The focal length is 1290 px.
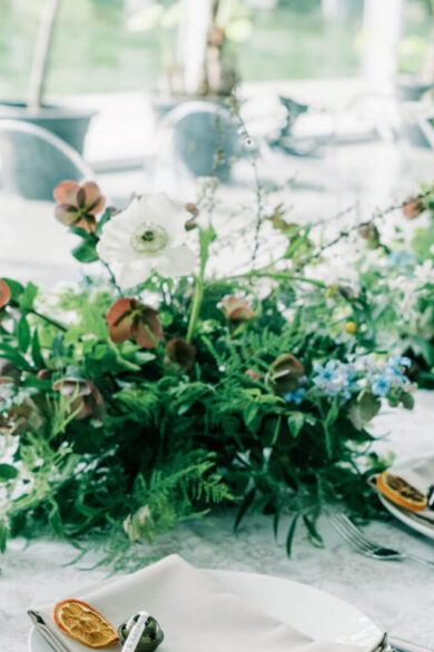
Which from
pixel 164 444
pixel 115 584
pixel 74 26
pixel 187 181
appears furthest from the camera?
pixel 74 26

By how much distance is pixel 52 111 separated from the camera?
4.69 m

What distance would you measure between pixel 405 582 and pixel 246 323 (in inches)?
11.5

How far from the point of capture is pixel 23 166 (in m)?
2.11

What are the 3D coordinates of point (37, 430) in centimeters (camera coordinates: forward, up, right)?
(120, -10, -17)

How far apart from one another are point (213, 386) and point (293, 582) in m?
0.22

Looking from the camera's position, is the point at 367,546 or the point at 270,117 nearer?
the point at 367,546

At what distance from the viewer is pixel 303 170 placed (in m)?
2.40

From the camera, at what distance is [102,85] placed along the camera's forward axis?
5.58 m

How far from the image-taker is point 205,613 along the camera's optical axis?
1022mm

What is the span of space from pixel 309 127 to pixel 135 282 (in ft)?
4.13

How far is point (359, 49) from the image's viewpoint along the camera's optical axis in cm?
668

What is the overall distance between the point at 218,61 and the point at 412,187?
10.6ft

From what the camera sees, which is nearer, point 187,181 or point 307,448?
point 307,448

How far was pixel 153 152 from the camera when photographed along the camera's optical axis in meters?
2.45

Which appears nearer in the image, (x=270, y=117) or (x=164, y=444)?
(x=164, y=444)

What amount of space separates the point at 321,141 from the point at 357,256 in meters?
0.72

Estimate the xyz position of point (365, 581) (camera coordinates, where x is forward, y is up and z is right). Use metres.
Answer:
(1.15, -0.23, 0.13)

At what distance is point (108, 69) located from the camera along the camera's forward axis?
5570 millimetres

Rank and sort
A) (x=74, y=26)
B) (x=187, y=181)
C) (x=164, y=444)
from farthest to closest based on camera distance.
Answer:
(x=74, y=26)
(x=187, y=181)
(x=164, y=444)

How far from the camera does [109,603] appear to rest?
1.01 meters

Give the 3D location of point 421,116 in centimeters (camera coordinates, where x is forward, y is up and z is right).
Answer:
(264, 43, 42)

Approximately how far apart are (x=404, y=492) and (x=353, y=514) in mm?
55
